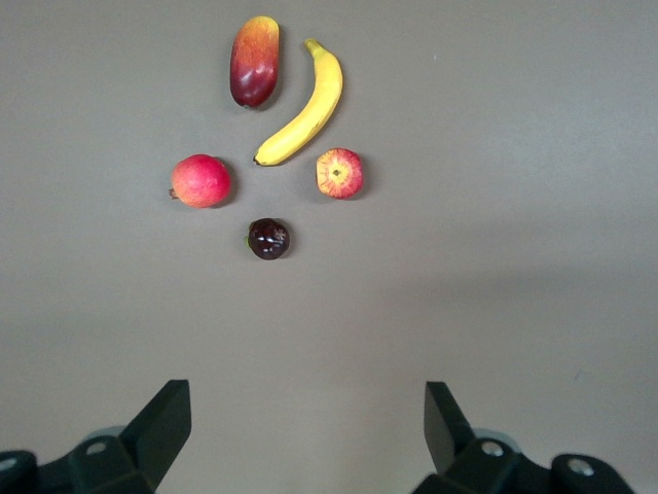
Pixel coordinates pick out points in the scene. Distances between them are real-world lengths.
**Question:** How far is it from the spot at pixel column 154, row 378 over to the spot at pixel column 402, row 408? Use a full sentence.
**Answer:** The Euclidean distance from the spot at pixel column 154, row 378 to the spot at pixel column 402, row 408 measures 41.1 centimetres.

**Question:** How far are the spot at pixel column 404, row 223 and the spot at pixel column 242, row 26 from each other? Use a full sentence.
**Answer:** Measured point to point, the spot at pixel column 404, row 223 and the spot at pixel column 242, row 26 are 37.5 centimetres apart.

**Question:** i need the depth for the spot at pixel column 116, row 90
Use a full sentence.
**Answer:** Seen from the camera, the spot at pixel column 116, row 90 lies at a depth of 59.7 centimetres.

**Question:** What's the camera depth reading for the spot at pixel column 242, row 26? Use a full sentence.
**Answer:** The camera is separated from the spot at pixel column 242, row 26 by 57.7 centimetres.

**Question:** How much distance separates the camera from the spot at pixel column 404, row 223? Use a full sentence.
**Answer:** The distance between the lens and the spot at pixel column 404, row 223 is 60.0 centimetres.

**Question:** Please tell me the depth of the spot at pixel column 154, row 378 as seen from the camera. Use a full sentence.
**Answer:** The photo places the spot at pixel column 154, row 378 at a depth of 65.9 centimetres.

